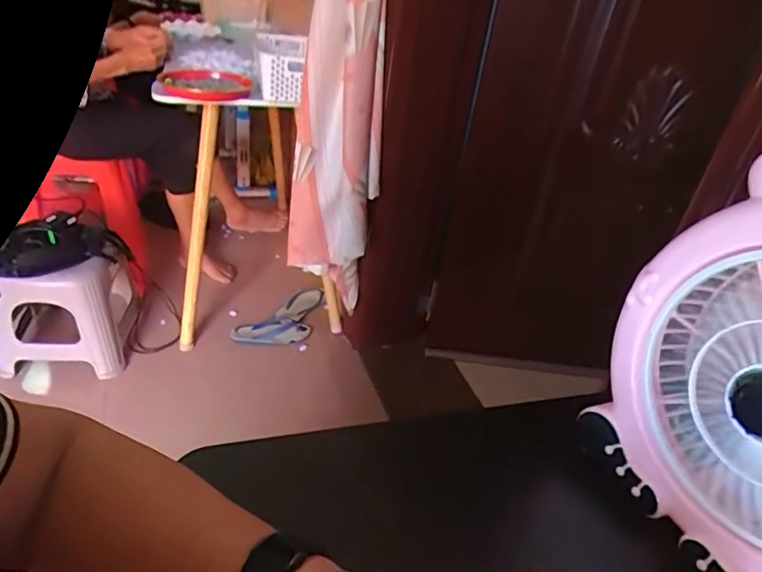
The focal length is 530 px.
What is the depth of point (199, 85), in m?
1.254
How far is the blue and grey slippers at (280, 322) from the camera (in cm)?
172.7
